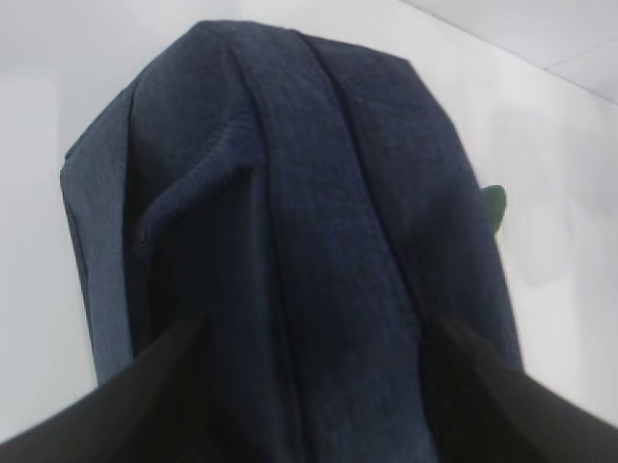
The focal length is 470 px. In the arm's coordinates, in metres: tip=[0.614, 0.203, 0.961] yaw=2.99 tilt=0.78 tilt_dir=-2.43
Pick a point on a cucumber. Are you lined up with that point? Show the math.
Cucumber: pixel (494, 204)
Spot straight below the gripper: (136, 322)
Error right in the image: about 0.318 m
Error up in the image: about 0.108 m
Image right, in the arm's axes = (cos(yaw), sin(yaw)) = (cos(2.99), sin(2.99)) = (-0.989, 0.151)
Image up, in the arm's axes = (-sin(yaw), cos(yaw)) = (-0.151, -0.989)
Move = error right * image right + error up * image up = 0.318 * (-0.989, 0.151) + 0.108 * (-0.151, -0.989) = (-0.331, -0.059) m
Target = tip + move = (0.614, 0.203) + (-0.331, -0.059) = (0.283, 0.144) m
Length of the move = sqrt((-0.331)^2 + (-0.059)^2) = 0.336 m
Lined up (within 0.02 m)? 0.336 >= 0.02, so no
